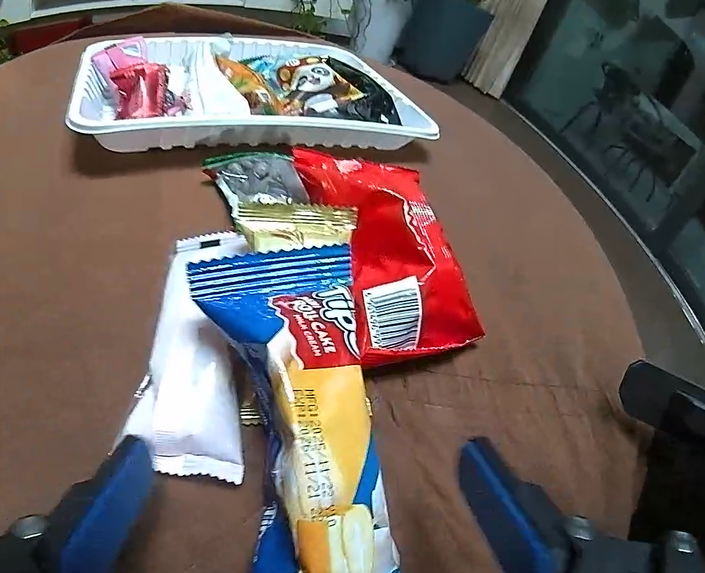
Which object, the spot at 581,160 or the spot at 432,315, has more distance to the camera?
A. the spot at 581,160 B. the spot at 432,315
A.
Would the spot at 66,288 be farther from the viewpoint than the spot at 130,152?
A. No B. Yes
A.
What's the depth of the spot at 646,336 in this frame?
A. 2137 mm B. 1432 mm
B.
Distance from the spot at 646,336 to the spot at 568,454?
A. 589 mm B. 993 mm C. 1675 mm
C.
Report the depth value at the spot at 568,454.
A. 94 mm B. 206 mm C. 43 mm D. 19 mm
B.
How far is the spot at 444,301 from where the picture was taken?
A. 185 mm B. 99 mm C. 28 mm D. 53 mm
A.
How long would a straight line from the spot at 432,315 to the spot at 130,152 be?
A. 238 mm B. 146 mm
A.
